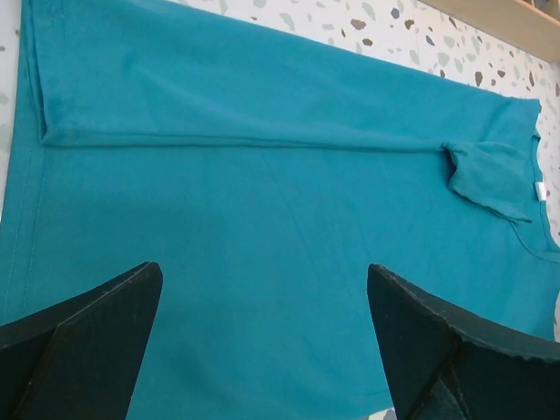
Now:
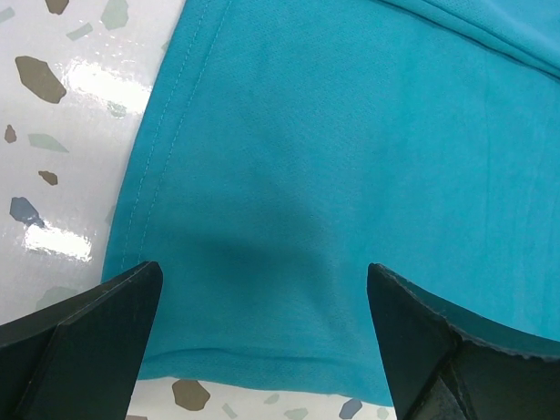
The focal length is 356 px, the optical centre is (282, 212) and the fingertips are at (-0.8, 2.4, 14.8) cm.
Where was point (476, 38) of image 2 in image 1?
[248, 144]
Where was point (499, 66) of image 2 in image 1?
[275, 156]
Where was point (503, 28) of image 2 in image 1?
[260, 133]
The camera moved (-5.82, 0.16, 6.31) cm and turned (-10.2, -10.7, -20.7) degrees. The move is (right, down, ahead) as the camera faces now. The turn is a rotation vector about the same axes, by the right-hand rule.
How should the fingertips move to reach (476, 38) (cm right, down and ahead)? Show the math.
Match in image 1: (248, 144)
Lens distortion: small
With the camera's turn undone = (248, 144) rotated by (10.2, 10.7, 20.7) degrees = (353, 80)
Shift in x = 353 - 476 = -123 px
Pixels from centre = 353 - 282 = 71 px
Depth = (focal length · move right - pixels from centre · move ahead) / shift = (356 · (-5.82) - 71 · 6.31) / (-123) = (-2071.92 - 448.01) / (-123) = -2519.93 / (-123) = 20.5 cm
Right of the camera ≈ 11.3 cm
Down from the camera ≈ -10.1 cm
From the fingertips = (right, down, depth) - fingertips = (11.3, -10.1, 20.5) - (-0.8, 2.4, 14.8) = (12.1, -12.5, 5.7) cm
Would the fingertips close on that exact spot? no
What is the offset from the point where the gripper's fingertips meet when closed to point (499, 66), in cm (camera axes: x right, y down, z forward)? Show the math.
Match in image 1: (275, 156)
Lens distortion: small
With the camera's turn undone = (275, 156) rotated by (10.2, 10.7, 20.7) degrees = (376, 102)
Shift in x = 376 - 499 = -123 px
Pixels from centre = 376 - 282 = 94 px
Depth = (focal length · move right - pixels from centre · move ahead) / shift = (356 · (-5.82) - 94 · 6.31) / (-123) = (-2071.92 - 593.14) / (-123) = -2665.06 / (-123) = 21.7 cm
Right of the camera ≈ 13.4 cm
Down from the camera ≈ -9.0 cm
From the fingertips = (right, down, depth) - fingertips = (13.4, -9.0, 21.7) - (-0.8, 2.4, 14.8) = (14.2, -11.4, 6.9) cm
Would the fingertips close on that exact spot? no
